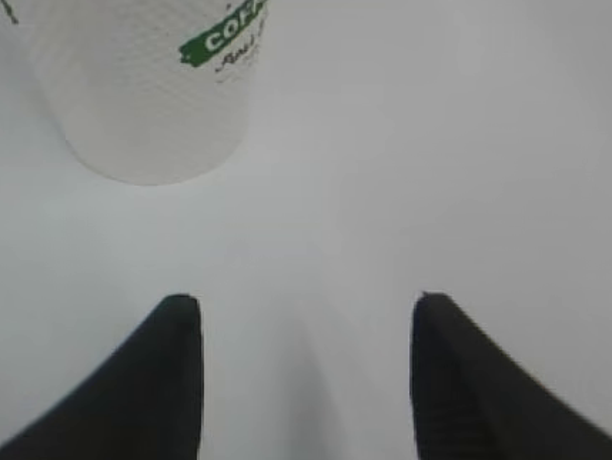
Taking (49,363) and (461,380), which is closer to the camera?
(461,380)

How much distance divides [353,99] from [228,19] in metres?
0.081

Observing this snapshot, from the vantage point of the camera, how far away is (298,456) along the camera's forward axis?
166mm

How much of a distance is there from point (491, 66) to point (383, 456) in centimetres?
13.8

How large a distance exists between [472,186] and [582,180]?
34 mm

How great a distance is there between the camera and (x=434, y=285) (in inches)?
7.57

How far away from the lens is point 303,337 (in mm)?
182

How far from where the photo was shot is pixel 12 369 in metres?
0.172

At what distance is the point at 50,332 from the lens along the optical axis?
6.99 inches

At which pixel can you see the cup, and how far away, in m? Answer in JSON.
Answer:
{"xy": [130, 0], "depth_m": 0.134}

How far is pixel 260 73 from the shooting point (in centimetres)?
23.1

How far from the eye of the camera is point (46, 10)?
0.461 ft

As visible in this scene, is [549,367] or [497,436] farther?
[549,367]

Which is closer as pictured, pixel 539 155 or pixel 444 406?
pixel 444 406

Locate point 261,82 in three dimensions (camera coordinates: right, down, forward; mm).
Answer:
(-15, -49, 228)

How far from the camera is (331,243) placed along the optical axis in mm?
197

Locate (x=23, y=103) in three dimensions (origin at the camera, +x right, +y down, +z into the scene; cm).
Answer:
(-8.8, -3.9, 21.6)

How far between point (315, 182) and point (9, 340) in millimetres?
92
